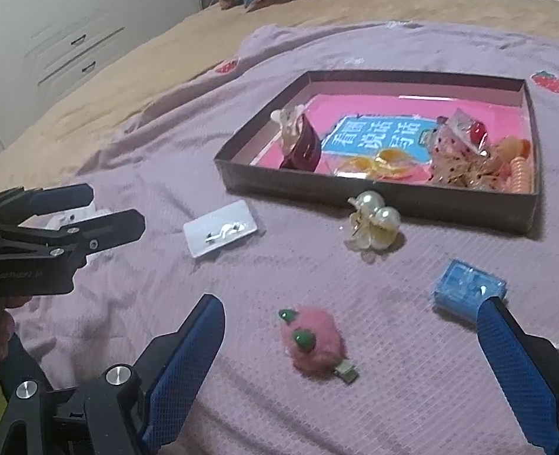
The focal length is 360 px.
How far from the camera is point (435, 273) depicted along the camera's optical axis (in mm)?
239

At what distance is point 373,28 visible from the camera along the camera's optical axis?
638 mm

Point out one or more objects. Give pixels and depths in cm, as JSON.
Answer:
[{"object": "pink fuzzy clip", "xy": [310, 340], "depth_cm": 20.2}]

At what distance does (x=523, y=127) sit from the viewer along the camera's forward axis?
0.321 m

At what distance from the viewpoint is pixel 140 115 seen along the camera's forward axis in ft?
1.820

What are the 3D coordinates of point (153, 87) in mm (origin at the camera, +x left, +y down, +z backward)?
(322, -330, -804)

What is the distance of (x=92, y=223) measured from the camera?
0.179 m

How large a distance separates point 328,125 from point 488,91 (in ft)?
0.681

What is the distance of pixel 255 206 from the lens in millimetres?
349

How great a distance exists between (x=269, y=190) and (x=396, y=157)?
0.412 feet

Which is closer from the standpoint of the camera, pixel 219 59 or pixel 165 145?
pixel 165 145

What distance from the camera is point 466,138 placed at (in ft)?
0.931

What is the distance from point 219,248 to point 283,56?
0.469m

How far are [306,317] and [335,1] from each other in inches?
46.02

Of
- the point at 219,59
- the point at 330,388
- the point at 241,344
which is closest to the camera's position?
the point at 330,388

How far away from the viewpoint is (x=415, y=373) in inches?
7.71

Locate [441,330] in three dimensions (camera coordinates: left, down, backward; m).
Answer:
(-0.102, 0.069, -0.210)

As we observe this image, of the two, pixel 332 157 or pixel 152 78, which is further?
pixel 152 78
